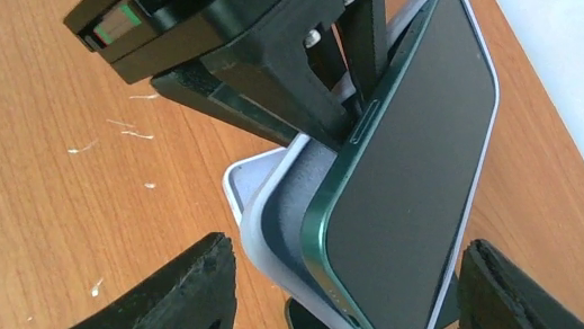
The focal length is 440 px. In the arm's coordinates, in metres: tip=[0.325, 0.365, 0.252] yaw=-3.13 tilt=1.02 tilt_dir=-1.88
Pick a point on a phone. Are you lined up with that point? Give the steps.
Phone: pixel (385, 218)
Spot straight below the gripper: (323, 262)
Gap right in the image ~ 0.023 m
Gap up in the image ~ 0.014 m
Image right, in the arm's axes = (cos(yaw), sin(yaw)) = (cos(-3.13), sin(-3.13)) = (-1.000, -0.012)
Image up, in the arm's axes = (-sin(yaw), cos(yaw)) = (0.012, -1.000)
Move = gap right * image right + gap up * image up = 0.023 * (-1.000, -0.012) + 0.014 * (0.012, -1.000) = (-0.023, -0.014) m
Target = tip + move = (0.325, 0.365) + (-0.023, -0.014) = (0.302, 0.351) m
Distance to move = sqrt((-0.023)**2 + (-0.014)**2) = 0.027 m
Lined up (within 0.02 m)? 0.027 >= 0.02, so no
